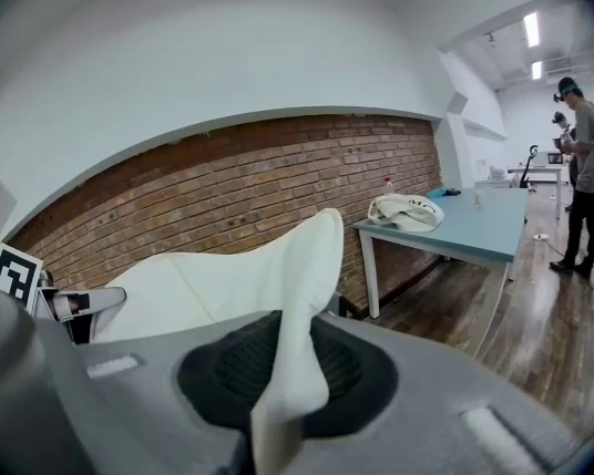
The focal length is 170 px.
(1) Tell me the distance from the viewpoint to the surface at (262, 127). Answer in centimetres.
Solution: 75.0 cm.
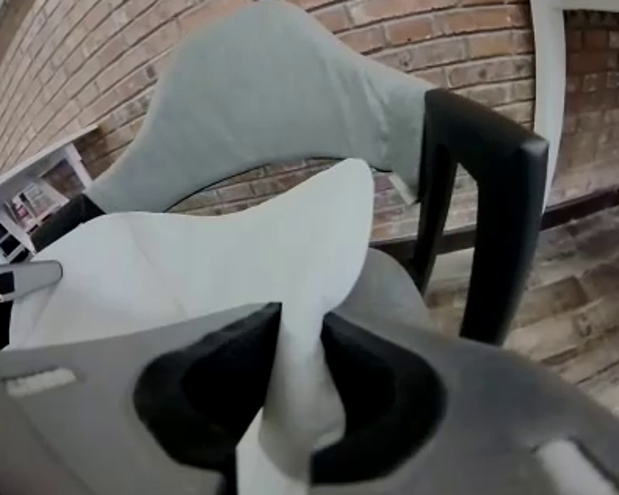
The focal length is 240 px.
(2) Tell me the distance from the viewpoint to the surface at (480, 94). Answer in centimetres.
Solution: 41.1 cm.
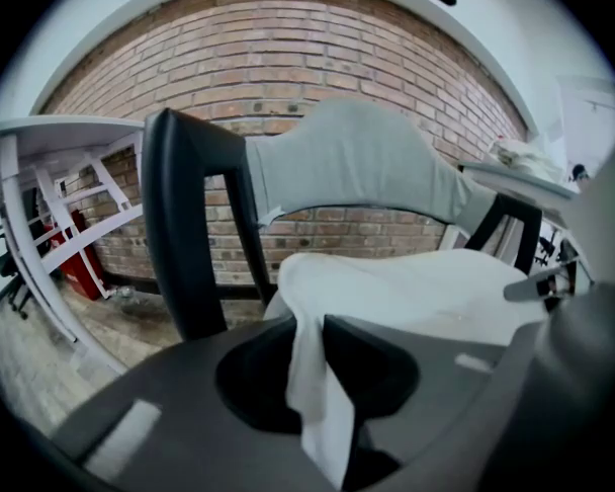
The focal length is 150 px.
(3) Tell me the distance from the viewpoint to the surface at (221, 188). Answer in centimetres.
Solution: 46.9 cm.
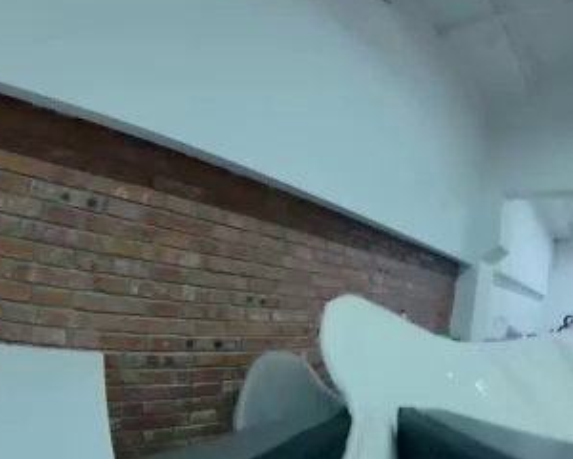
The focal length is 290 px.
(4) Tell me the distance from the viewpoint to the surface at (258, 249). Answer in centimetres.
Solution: 119.2 cm.
